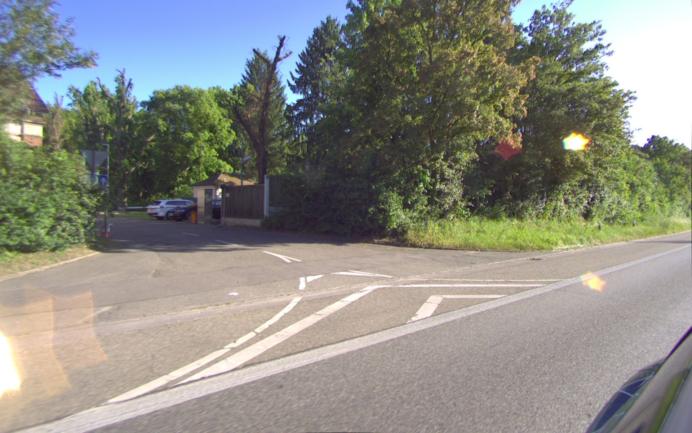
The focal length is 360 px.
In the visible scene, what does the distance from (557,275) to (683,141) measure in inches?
3243

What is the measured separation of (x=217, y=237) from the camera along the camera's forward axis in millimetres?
13835

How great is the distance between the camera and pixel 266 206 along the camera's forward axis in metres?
17.6

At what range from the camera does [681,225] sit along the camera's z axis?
36190 mm

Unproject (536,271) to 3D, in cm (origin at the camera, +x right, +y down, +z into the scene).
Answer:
(536, 157, 984)

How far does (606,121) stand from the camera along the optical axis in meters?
20.2

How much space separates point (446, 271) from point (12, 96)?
10911 mm

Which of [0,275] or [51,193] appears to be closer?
[0,275]

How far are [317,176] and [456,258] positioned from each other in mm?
6065

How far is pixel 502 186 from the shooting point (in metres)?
20.9

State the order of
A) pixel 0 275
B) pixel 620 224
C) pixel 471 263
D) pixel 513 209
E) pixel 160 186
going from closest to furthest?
pixel 0 275, pixel 471 263, pixel 513 209, pixel 620 224, pixel 160 186

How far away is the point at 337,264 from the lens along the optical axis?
975 cm

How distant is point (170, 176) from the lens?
6392cm

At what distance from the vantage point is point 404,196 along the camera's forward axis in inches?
600

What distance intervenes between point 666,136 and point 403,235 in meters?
81.1

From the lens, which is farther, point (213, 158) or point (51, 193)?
point (213, 158)

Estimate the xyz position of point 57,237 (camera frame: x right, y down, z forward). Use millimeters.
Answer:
(-6980, 603, 8784)

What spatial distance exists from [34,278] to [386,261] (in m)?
8.24

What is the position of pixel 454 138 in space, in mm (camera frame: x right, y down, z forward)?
(5060, -3183, 15998)

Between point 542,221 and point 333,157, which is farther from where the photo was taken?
point 542,221

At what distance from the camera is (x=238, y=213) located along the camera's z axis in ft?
62.3

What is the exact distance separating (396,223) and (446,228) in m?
2.00

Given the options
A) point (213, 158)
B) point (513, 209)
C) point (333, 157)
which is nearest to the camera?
point (333, 157)
